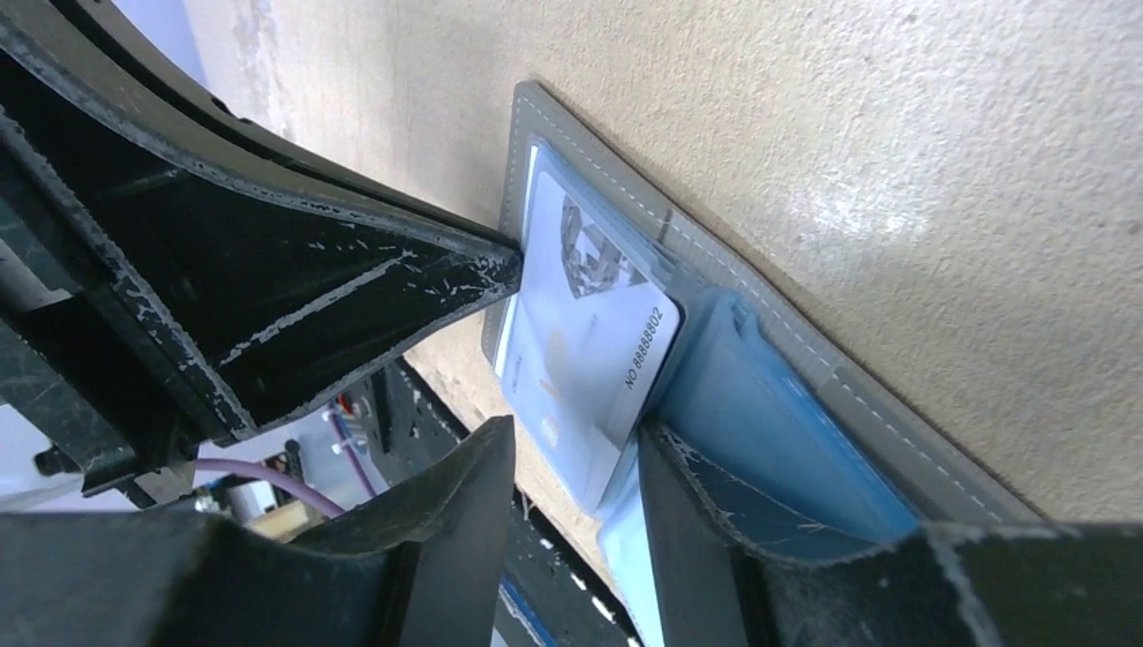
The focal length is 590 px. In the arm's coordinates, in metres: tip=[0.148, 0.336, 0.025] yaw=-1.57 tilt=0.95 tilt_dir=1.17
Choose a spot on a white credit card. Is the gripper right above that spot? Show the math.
White credit card: pixel (593, 320)
Where the gripper would land: (602, 421)
Error right in the image ≈ -0.004 m
Error up in the image ≈ 0.029 m
Image right, in the arm's axes = (cos(yaw), sin(yaw)) = (cos(-1.57), sin(-1.57)) = (0.001, -1.000)
Image up, in the arm's axes = (-sin(yaw), cos(yaw)) = (1.000, 0.001)
Move = error right * image right + error up * image up = -0.004 * (0.001, -1.000) + 0.029 * (1.000, 0.001) = (0.029, 0.004) m
Target = tip + move = (0.148, 0.336) + (0.029, 0.004) = (0.177, 0.340) m
Distance to move = sqrt(0.029^2 + 0.004^2) = 0.029 m
Lined up (within 0.02 m)? 0.029 >= 0.02, so no
